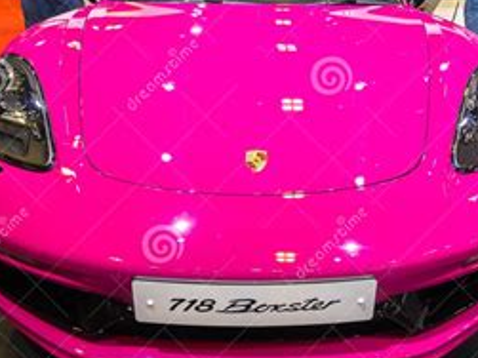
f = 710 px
What is the maximum extent of the car hood?
Approx. 1.14 metres
